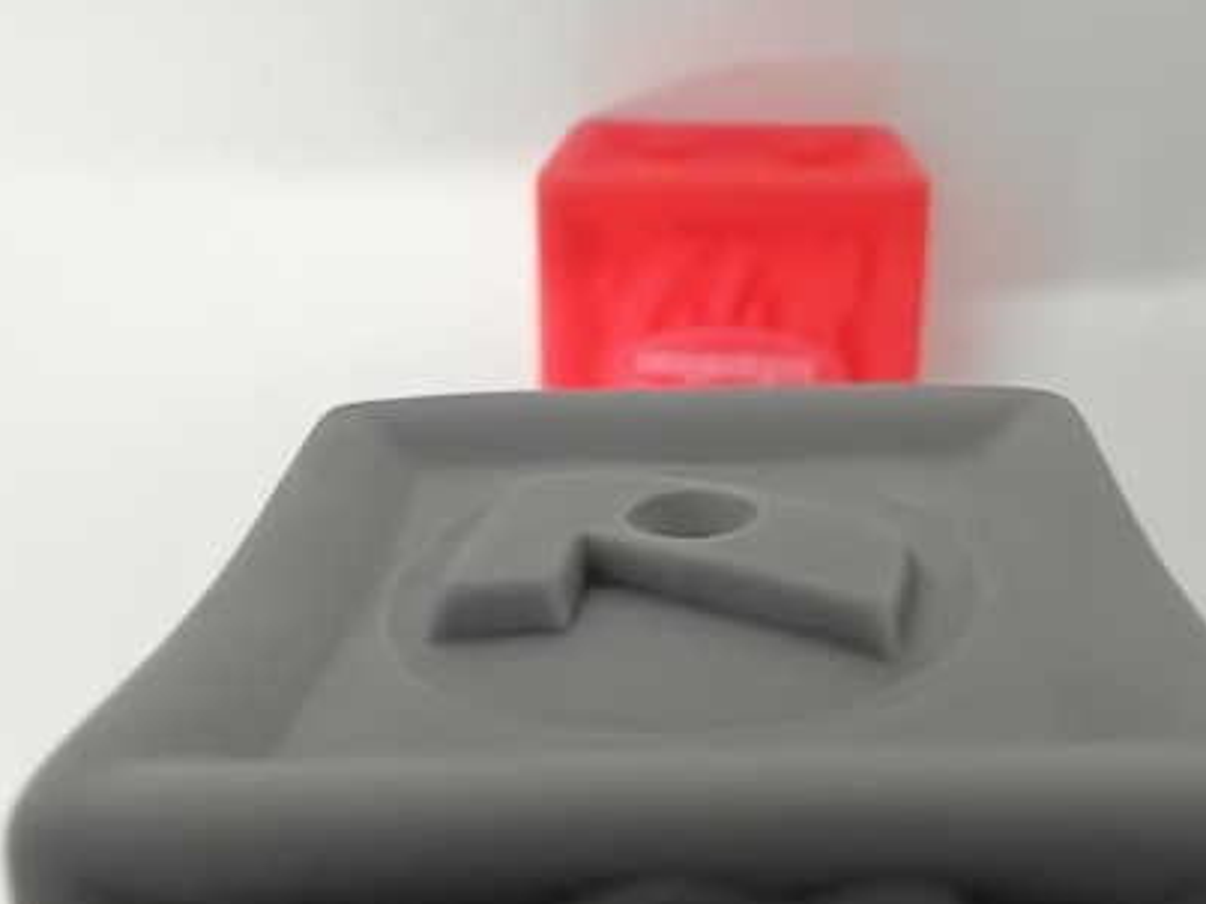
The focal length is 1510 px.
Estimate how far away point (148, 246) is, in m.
0.26
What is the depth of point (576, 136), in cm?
24.1
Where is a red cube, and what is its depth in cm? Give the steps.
Pixel: (719, 255)
Edge pixels: (540, 252), (923, 252)
Size in pixels = 923 - 540 = 383 px
Actual size ~ 5.3 cm
Distance from the camera = focal length * actual size / size in pixels = 1510 * 5.3 / 383 = 20.9 cm
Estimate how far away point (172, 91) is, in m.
0.26
